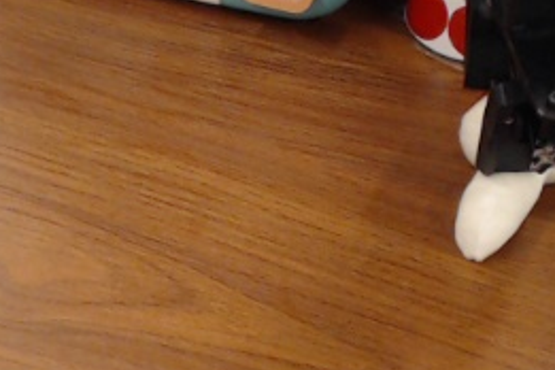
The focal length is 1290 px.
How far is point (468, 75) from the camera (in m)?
0.505
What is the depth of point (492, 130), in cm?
45.2
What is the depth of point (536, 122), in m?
0.435
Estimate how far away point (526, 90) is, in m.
0.434
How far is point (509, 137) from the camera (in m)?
0.448
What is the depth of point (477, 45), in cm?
49.0
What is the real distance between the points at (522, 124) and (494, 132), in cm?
1.1
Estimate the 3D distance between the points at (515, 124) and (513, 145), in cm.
2.6
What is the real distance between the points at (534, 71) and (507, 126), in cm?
2.5
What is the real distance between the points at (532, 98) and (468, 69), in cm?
8.4
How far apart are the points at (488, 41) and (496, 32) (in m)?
0.005
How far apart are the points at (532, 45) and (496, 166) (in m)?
0.053
